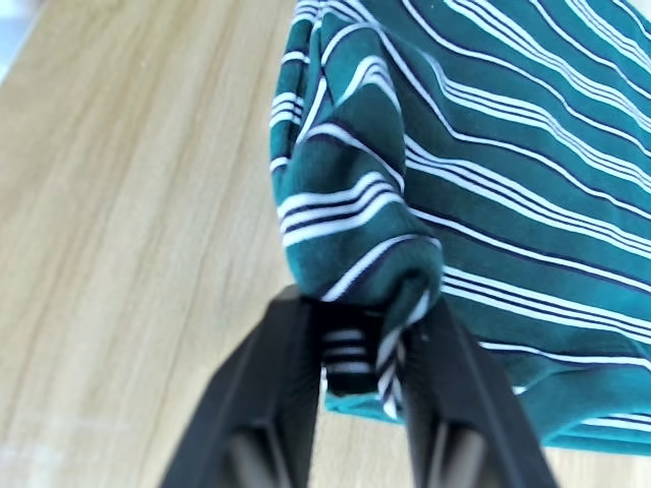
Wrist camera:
Operator: Work out how far point (412, 458) is from the cloth located at (371, 285). Reply in plain English.
Robot: Between point (412, 458) and the cloth located at (371, 285), the distance is 3.9 cm.
Operator: Of point (552, 317) and the cloth located at (371, 285), which has the smaller depth? Reply in plain English.
Robot: In this photo, of point (552, 317) and the cloth located at (371, 285), the one closer to the camera is the cloth located at (371, 285).
Operator: Tell me the distance between point (576, 337) and point (616, 66). Reply in plain English.
Robot: Point (576, 337) and point (616, 66) are 17.9 cm apart.
Operator: Can you tell how far point (460, 325) is from the camera? Reply in plain English.
Robot: Seen from the camera, point (460, 325) lies at a depth of 6.6 cm.
Operator: Is point (412, 458) or is point (576, 337) the farther one from the camera? Reply in plain English.
Robot: Between point (412, 458) and point (576, 337), the more distant from the lens is point (576, 337).
Operator: Answer this for the image: point (432, 31) closer to the camera than point (616, 66)? Write 1 for yes and 0 for no.
Robot: 1
Operator: How far is point (226, 312) from me, looking through this camera? Reply in plain English.
Robot: Point (226, 312) lies at roughly 12.1 cm from the camera.
Operator: If you measured straight from point (460, 325) to point (552, 317) with a ruler, what would you get? Reply in plain English.
Robot: The Euclidean distance from point (460, 325) to point (552, 317) measures 11.8 cm.
